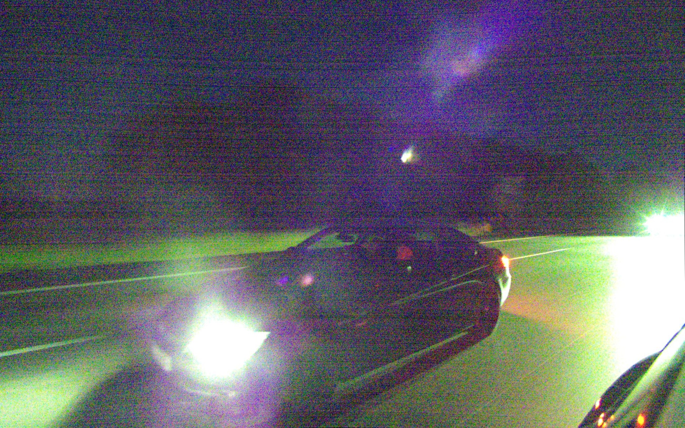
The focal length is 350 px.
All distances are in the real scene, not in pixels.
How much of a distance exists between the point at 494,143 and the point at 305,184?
95.8 feet

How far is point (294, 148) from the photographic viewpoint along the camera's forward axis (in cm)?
2455

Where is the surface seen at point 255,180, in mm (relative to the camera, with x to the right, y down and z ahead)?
(-5567, -1897, 23977)

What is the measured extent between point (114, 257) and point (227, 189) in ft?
43.9

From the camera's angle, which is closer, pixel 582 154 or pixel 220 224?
pixel 220 224

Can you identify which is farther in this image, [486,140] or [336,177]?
[486,140]

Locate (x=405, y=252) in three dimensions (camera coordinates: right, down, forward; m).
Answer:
(0.94, 0.57, 4.97)

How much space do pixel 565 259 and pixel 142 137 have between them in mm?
23532

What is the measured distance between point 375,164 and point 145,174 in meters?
16.7

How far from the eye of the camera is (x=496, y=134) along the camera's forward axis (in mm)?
44732

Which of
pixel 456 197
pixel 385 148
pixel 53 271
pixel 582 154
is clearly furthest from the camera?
pixel 582 154

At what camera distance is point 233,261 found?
1086 cm

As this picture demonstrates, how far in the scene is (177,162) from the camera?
69.7 ft

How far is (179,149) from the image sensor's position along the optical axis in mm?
21558

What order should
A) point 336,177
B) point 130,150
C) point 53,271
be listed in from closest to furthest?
point 53,271 < point 130,150 < point 336,177

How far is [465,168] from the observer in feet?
140

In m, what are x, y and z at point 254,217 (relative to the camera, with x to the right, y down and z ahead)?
(-5.76, 0.48, 24.54)

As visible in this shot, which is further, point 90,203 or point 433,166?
point 433,166

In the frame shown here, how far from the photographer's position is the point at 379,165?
31.0m

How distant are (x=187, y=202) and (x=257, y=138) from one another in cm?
614

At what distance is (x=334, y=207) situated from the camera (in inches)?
1092

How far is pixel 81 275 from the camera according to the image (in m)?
8.61

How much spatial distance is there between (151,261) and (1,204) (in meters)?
36.2
